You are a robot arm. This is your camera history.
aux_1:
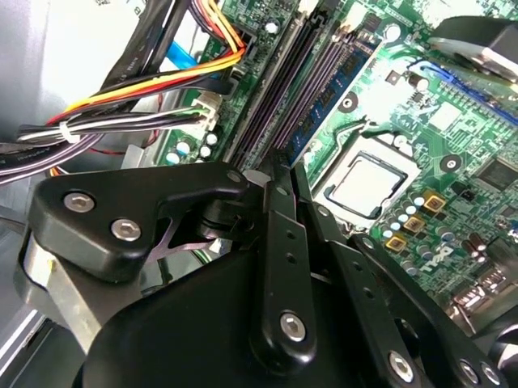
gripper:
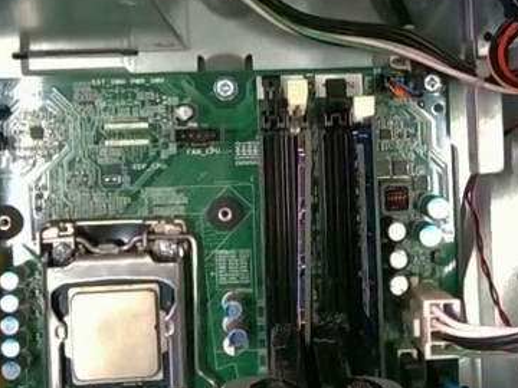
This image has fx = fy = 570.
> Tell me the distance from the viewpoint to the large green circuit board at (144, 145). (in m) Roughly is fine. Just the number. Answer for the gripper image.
0.20
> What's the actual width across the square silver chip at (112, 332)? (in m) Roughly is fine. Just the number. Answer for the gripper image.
0.03
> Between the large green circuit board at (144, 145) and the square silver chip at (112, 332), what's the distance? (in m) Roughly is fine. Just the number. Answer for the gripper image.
0.06
